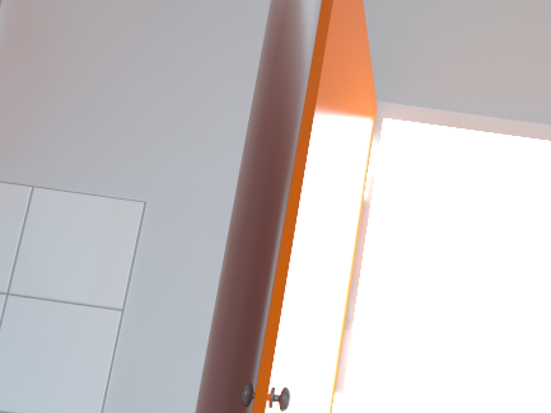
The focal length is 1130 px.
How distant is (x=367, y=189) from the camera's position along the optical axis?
2814mm

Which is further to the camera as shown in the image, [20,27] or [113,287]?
[20,27]

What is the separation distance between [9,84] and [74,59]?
12 centimetres

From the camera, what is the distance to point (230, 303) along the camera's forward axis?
6.61 ft

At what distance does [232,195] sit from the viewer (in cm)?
189

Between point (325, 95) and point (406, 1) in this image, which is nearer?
point (325, 95)

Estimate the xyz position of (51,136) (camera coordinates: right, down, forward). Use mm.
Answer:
(-372, -116, 1938)

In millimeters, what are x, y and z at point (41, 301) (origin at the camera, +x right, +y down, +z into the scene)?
(-372, 154, 1838)

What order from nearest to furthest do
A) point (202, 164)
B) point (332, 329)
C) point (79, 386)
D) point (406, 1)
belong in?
point (79, 386), point (202, 164), point (332, 329), point (406, 1)

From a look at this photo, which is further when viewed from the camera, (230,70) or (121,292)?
(230,70)

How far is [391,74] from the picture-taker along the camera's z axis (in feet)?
9.68

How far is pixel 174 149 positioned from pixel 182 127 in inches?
1.6

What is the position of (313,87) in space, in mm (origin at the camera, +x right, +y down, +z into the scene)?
(66, -202, 1926)

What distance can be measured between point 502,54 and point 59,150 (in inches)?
56.4

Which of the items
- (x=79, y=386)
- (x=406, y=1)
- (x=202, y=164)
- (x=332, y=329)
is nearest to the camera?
(x=79, y=386)

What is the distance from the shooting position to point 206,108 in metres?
1.94

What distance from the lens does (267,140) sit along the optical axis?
223cm

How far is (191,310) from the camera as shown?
1.82 metres

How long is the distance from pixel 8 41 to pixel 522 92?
143 centimetres

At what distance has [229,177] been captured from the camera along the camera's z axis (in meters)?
1.90

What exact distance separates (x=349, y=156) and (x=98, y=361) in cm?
84

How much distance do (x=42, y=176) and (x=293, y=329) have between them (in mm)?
490

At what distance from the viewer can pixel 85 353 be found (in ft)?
5.92
